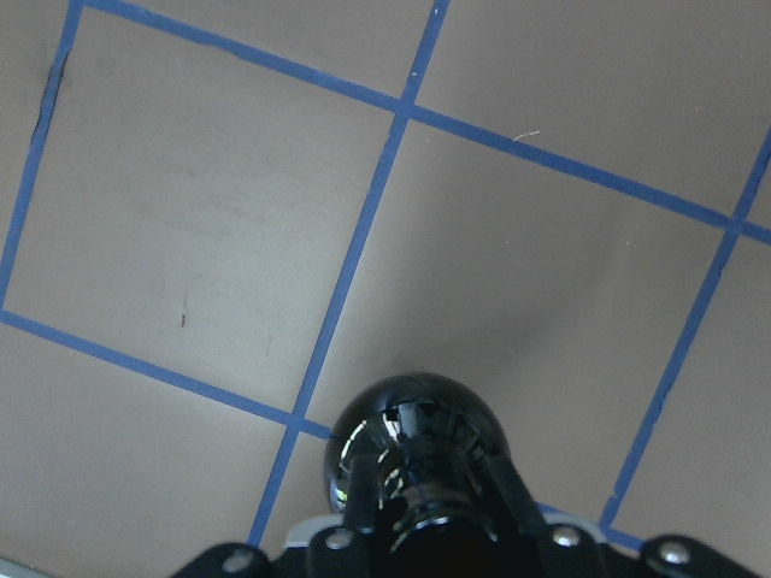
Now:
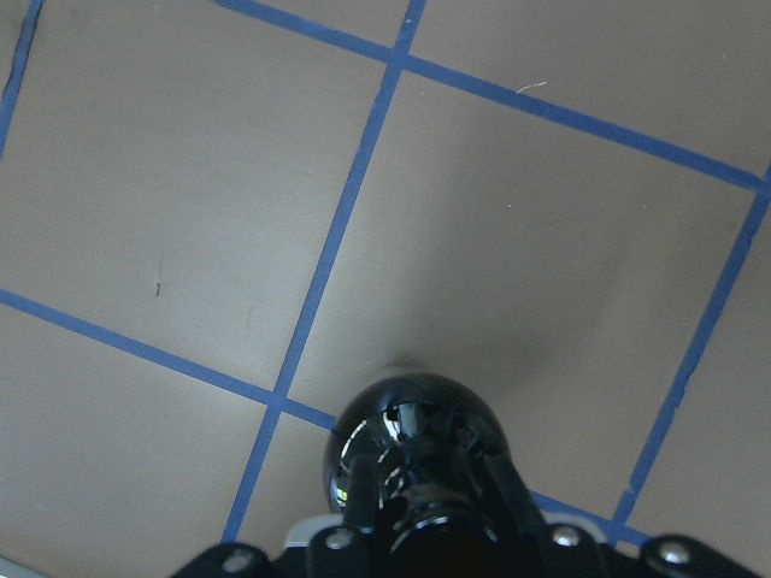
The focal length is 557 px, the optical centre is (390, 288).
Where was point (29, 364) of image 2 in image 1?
[59, 391]
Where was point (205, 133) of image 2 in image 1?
[226, 175]
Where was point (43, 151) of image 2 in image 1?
[71, 192]
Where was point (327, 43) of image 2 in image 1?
[339, 94]
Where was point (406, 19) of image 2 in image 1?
[412, 73]
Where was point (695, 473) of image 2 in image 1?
[673, 479]
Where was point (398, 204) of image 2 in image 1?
[405, 241]
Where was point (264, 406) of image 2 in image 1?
[283, 426]
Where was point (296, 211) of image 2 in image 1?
[312, 247]
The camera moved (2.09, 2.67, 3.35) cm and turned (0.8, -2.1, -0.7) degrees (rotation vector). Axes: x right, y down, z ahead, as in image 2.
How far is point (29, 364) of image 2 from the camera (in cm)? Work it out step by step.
In image 1: (59, 391)
Lens distortion: small
Without the rotation = (59, 391) rotated by (-0.8, 2.1, 0.7) degrees = (84, 393)
Shift in x = 84 - 29 = 55 px
Pixels from centre = 84 - 390 = -306 px
Depth = (focal length * move right - pixels from centre * move ahead) / shift = (557 * 2.09 - (-306) * 3.35) / 55 = (1164.13 - (-1025.1)) / 55 = 2189.23 / 55 = 39.8 cm
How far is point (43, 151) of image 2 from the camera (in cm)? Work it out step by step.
In image 1: (71, 192)
Lens distortion: small
Without the rotation = (71, 192) rotated by (-0.8, 2.1, 0.7) degrees = (99, 198)
Shift in x = 99 - 43 = 56 px
Pixels from centre = 99 - 390 = -291 px
Depth = (focal length * move right - pixels from centre * move ahead) / shift = (557 * 2.09 - (-291) * 3.35) / 56 = (1164.13 - (-974.85)) / 56 = 2138.98 / 56 = 38.2 cm
